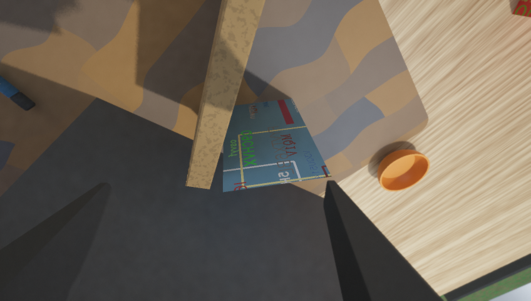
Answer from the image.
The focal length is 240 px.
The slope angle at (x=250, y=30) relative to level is 0 degrees.
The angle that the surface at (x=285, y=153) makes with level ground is 90 degrees.
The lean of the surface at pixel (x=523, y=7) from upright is 0 degrees.
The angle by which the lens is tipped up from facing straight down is 38 degrees.
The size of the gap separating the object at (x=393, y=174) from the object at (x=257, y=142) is 9.6 centimetres.
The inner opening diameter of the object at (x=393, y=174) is 4.7 centimetres.
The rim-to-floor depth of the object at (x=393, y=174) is 1.4 centimetres.
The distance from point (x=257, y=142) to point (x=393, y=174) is 18.3 centimetres.
